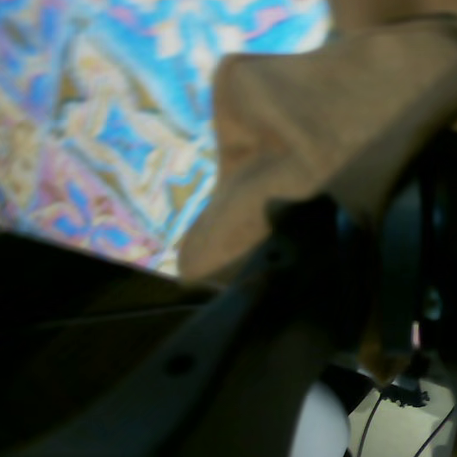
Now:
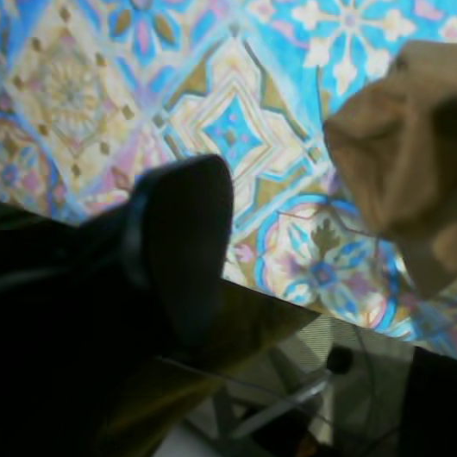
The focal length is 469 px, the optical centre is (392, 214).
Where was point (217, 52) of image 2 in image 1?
[73, 51]
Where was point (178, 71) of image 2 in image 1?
[48, 77]
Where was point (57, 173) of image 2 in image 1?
[1, 191]
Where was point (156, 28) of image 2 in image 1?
[8, 32]
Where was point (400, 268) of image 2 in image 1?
hidden
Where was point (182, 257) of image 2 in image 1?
on the gripper
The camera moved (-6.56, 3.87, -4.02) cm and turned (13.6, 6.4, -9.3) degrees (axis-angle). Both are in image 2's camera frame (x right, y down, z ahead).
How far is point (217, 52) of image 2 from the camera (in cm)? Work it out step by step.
In image 1: (73, 51)
Lens distortion: small
Corrected for the turn = (73, 51) rotated by (-13.6, -6.4, 9.3) degrees = (38, 107)
Shift in x = 38 - 217 = -179 px
Pixels from centre = 38 - 392 = -354 px
Depth = (focal length * move right - pixels from centre * move ahead) / shift = (469 * (-6.56) - (-354) * (-4.02)) / (-179) = (-3076.64 - 1423.08) / (-179) = -4499.72 / (-179) = 25.1 cm
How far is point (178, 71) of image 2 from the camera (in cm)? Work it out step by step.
In image 1: (48, 77)
Lens distortion: small
Corrected for the turn = (48, 77) rotated by (-13.6, -6.4, 9.3) degrees = (3, 126)
Shift in x = 3 - 178 = -175 px
Pixels from centre = 3 - 392 = -389 px
Depth = (focal length * move right - pixels from centre * move ahead) / shift = (469 * (-6.56) - (-389) * (-4.02)) / (-175) = (-3076.64 - 1563.78) / (-175) = -4640.42 / (-175) = 26.5 cm
